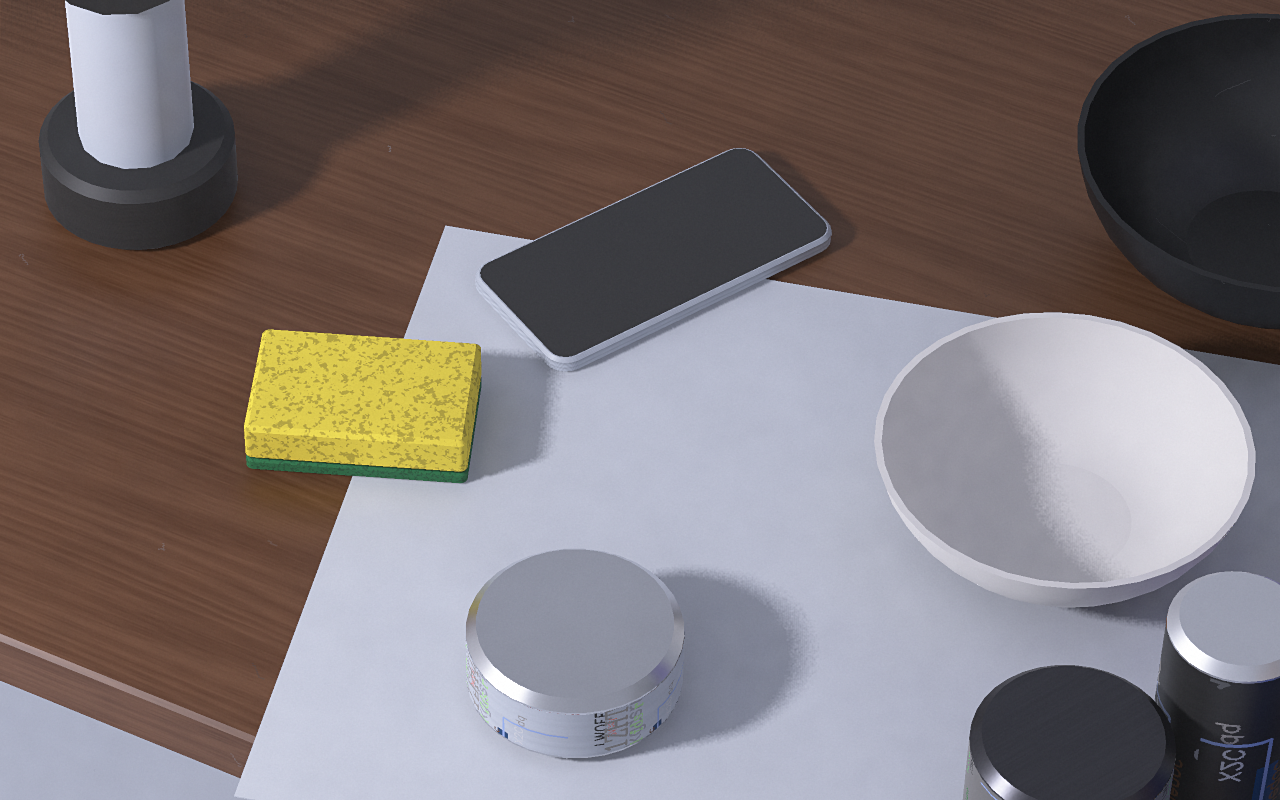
(1) For this image, determine the depth of the phone near <652, 259>.
1. 3 feet
2. 2 feet
3. 6 feet
Solution: 3. 6 feet
(2) 0.17 feet: is the can near <574, 653> wider than that?
1. No
2. Yes
Solution: 2. Yes
(3) Please report the distance between the lens and the sponge near <363, 406>.
1. 6 feet
2. 3 feet
3. 12 feet
Solution: 1. 6 feet
